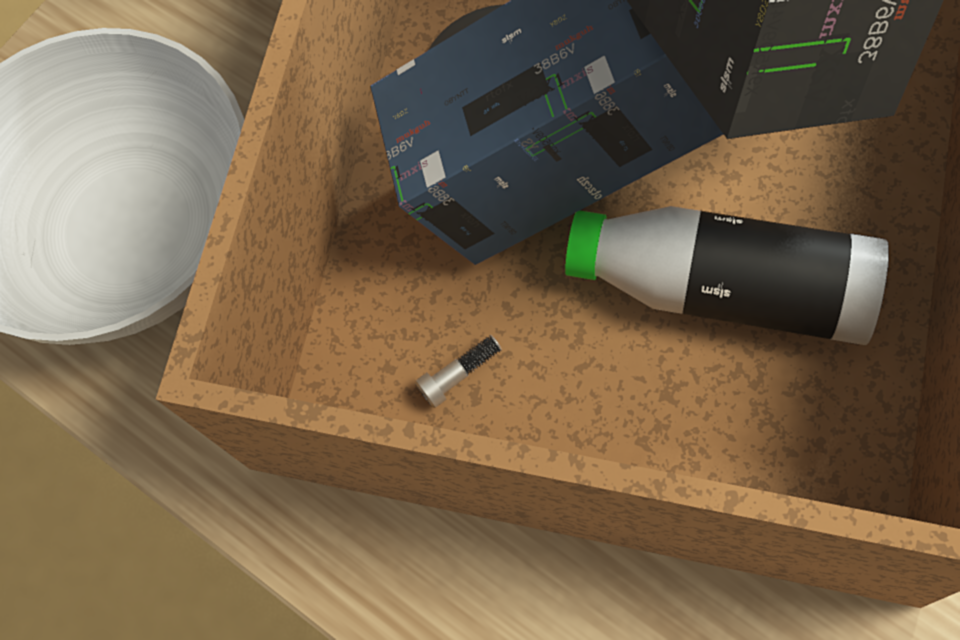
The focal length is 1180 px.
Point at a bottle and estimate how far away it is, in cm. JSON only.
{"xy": [737, 269], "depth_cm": 50.3}
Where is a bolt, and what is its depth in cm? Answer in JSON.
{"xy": [456, 371], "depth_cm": 53.5}
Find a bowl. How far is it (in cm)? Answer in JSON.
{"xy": [107, 181], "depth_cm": 60.1}
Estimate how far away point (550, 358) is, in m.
0.546
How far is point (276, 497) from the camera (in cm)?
54.0
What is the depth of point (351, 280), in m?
0.569
